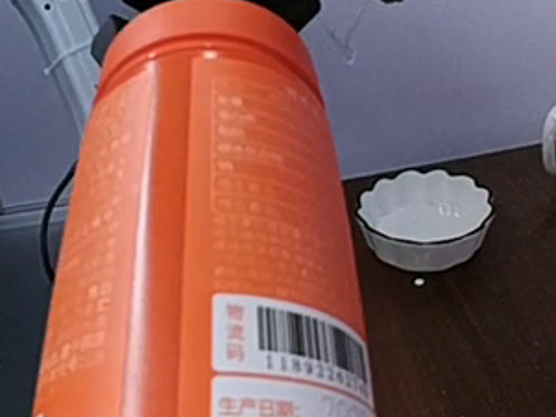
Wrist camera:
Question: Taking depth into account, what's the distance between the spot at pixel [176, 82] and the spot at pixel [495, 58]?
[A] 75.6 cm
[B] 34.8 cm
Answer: A

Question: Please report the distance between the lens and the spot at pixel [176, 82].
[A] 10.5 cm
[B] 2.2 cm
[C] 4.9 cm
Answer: A

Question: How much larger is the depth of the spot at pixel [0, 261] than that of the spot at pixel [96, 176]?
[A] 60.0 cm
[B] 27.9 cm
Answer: A

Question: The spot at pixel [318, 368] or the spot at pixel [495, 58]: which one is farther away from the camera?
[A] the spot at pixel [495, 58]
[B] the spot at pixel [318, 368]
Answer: A

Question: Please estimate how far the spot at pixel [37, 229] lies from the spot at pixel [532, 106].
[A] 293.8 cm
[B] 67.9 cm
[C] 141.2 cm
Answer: B

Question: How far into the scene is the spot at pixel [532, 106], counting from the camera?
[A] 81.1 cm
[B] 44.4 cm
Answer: A

